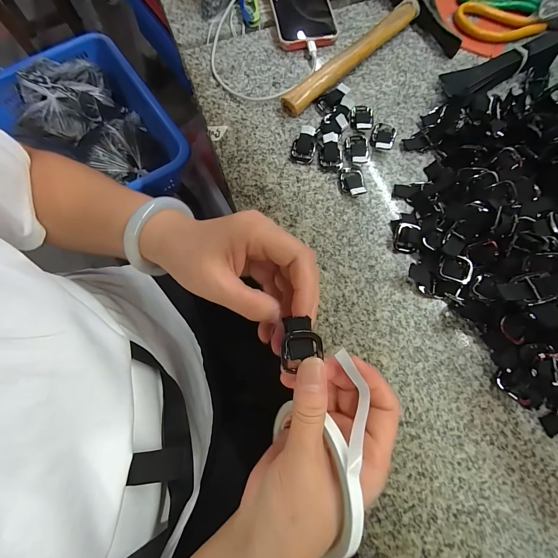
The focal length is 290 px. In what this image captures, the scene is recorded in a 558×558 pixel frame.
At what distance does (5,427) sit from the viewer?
16.0 centimetres

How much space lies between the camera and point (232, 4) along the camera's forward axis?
1.264 feet

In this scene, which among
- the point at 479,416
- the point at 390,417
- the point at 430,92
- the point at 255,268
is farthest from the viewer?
the point at 430,92

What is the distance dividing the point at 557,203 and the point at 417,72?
0.723 ft

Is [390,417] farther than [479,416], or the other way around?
[479,416]

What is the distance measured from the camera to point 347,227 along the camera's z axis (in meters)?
0.300

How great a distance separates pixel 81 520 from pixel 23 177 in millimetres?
264

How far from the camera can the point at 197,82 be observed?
357 millimetres

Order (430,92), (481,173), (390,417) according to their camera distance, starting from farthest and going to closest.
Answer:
(430,92)
(481,173)
(390,417)

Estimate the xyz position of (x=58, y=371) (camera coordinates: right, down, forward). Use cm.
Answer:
(-14.1, 6.0, 18.7)

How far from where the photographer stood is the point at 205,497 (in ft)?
1.069

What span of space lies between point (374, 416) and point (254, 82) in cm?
38.1

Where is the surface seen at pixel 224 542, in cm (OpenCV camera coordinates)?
(-3.6, 17.3, 19.0)

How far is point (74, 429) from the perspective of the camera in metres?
0.190

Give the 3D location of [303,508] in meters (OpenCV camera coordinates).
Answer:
(0.013, 0.123, 0.155)

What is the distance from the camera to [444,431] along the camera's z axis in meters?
0.248

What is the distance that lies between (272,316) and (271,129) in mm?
244

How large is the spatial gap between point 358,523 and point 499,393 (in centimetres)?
18.2

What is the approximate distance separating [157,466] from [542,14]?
2.102 feet

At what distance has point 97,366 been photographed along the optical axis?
0.209 m

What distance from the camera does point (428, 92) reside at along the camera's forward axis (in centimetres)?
34.8

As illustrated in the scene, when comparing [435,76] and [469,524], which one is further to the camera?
[435,76]

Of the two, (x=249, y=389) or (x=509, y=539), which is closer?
(x=509, y=539)
